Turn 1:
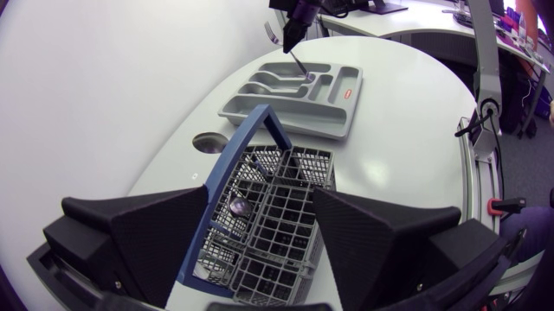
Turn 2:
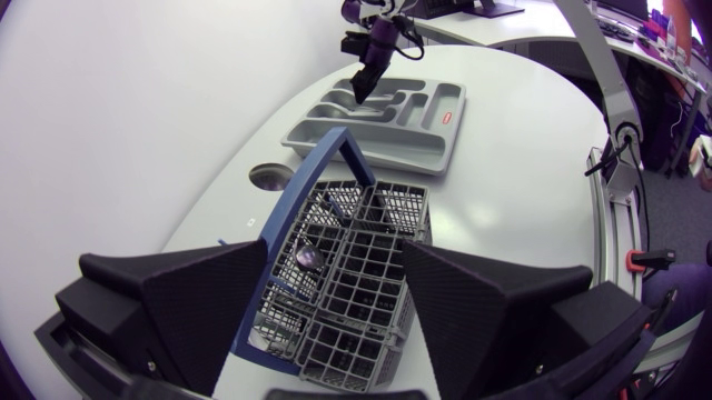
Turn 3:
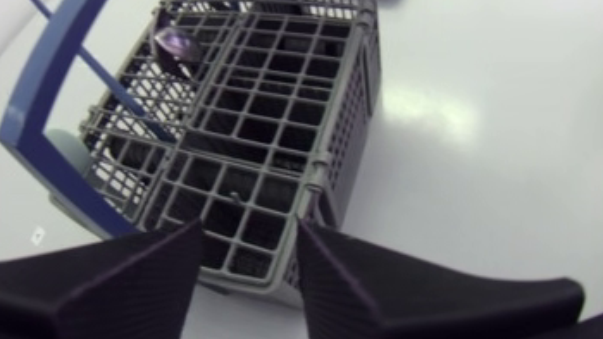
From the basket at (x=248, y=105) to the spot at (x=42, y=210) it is 29.3 cm.
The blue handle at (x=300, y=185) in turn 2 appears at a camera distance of 18.1 cm.
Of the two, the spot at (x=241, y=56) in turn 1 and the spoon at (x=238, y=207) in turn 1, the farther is the spot at (x=241, y=56) in turn 1.
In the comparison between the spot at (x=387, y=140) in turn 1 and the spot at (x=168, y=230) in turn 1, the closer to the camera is the spot at (x=168, y=230) in turn 1.
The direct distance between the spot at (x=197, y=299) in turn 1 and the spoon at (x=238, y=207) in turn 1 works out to 25.3 cm.
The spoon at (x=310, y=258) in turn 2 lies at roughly 22.6 cm from the camera.
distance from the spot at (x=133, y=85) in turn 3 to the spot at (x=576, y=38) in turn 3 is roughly 41.0 cm
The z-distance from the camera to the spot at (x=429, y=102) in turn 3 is 31.6 cm.
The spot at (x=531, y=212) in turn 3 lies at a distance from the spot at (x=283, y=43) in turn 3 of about 21.7 cm.
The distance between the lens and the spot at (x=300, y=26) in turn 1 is 35.1 cm.
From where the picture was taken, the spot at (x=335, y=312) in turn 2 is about 21.1 cm away.
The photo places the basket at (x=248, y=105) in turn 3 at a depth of 19.6 cm.
